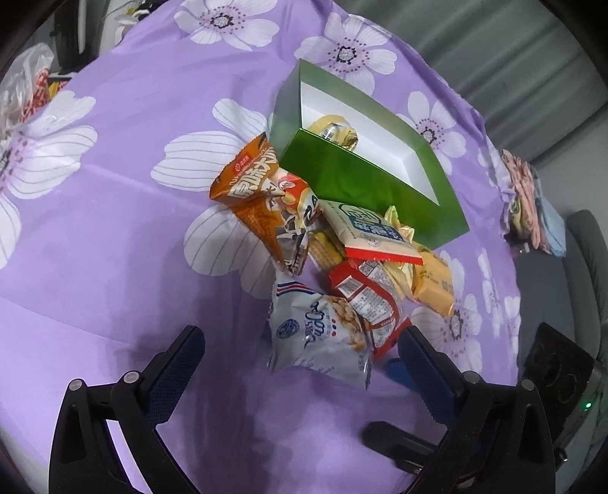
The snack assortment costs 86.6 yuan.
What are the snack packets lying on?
A floral-patterned cloth
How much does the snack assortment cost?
The snack assortment costs 86.6 yuan.
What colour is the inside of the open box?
White
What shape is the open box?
Rectangular
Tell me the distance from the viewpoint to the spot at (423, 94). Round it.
It's about 42 centimetres away.
